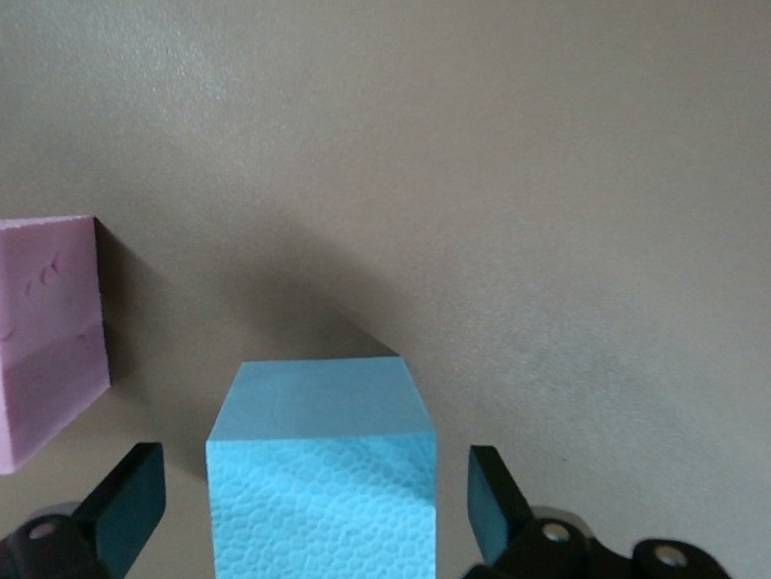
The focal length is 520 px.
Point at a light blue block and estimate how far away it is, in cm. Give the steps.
Position in the image: (322, 446)
Edge pixels: (208, 475), (435, 475)
Span in the image = 435 − 208 = 227 px
True span ≈ 5.9 cm
Distance from the camera = focal length × true span / span in the image = 520 × 5.9 / 227 = 13.5 cm
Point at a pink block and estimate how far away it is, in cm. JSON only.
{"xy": [11, 343], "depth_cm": 13.1}
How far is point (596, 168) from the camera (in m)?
0.183
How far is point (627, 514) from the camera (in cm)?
20.8
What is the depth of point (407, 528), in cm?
13.7
